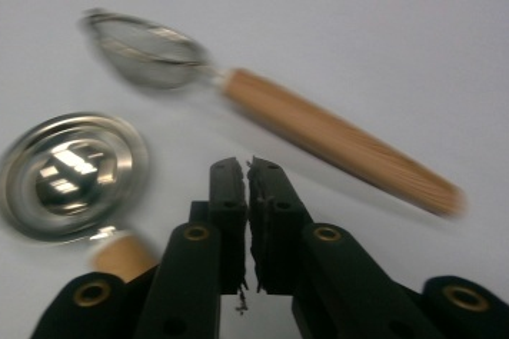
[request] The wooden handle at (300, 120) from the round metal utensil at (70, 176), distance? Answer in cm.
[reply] roughly 11.5 cm
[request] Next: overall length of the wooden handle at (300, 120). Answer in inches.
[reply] roughly 4.7 in
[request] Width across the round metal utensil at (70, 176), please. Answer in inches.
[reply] roughly 2.9 in
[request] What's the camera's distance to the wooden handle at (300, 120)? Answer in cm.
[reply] roughly 14.6 cm
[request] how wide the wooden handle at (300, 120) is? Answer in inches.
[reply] roughly 0.8 in
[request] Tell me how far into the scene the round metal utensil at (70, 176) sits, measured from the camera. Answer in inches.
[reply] roughly 6.0 in
